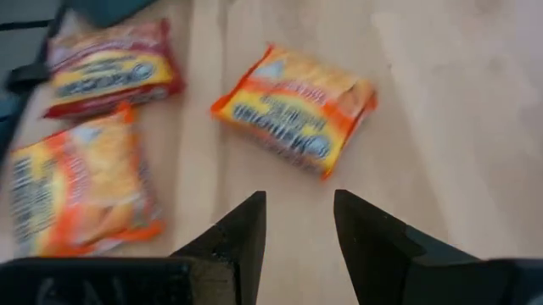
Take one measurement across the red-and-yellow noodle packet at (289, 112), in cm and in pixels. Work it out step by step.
Actual size ≈ 10.2 cm
Opposite edges: (268, 148), (320, 63)
Apparent size = √((320 - 268)² + (148 - 63)²) = 100 px
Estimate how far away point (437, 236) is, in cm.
22.4
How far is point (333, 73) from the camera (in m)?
0.269
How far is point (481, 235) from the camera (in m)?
0.222
